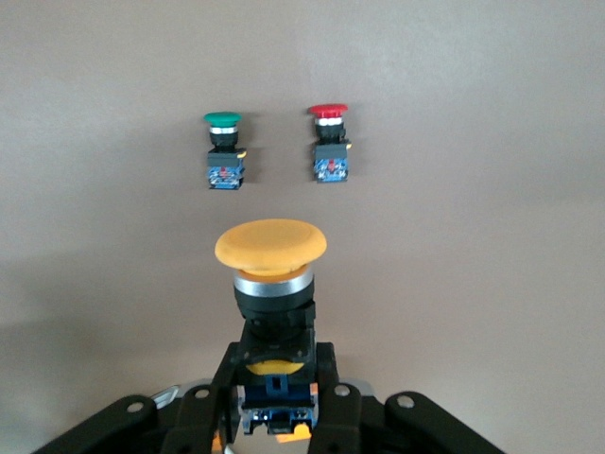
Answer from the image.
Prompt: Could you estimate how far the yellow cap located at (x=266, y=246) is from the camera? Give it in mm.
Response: 126 millimetres

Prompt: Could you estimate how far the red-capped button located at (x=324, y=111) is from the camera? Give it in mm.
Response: 359 millimetres

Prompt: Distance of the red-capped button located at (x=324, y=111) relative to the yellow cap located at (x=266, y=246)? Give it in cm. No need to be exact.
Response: 27 centimetres

